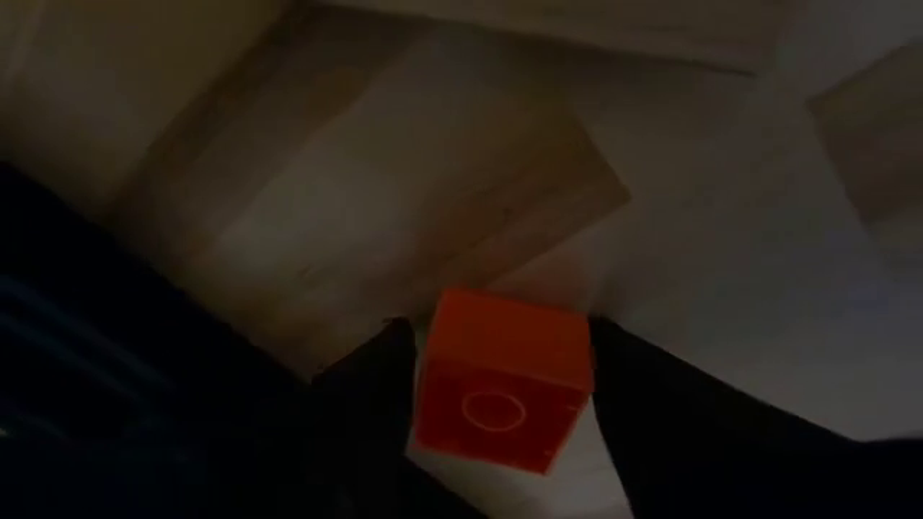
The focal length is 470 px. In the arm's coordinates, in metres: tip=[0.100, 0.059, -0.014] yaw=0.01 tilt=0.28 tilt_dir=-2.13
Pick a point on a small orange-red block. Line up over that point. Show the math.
Small orange-red block: at (502, 378)
Going straight down, the gripper lands at: (508, 345)
Offset right in the image ≈ 0.000 m
Offset up in the image ≈ 0.009 m (measured in the arm's xy plane; from this camera angle, the point appears below the landing spot)
Image right, in the arm's axes = (cos(yaw), sin(yaw)) = (cos(0.01), sin(0.01)) = (1.000, 0.010)
Image up, in the arm's axes = (-sin(yaw), cos(yaw)) = (-0.010, 1.000)
Move = offset right · image right + offset up · image up = 0.000 · (1.000, 0.010) + 0.009 · (-0.010, 1.000) = (0.000, 0.009) m
Target = tip + move = (0.100, 0.059) + (0.000, 0.009) = (0.100, 0.068) m
Distance to move = √(0.000² + 0.009²) = 0.009 m
Already lined up (within 0.02 m)? 0.009 < 0.02, so yes
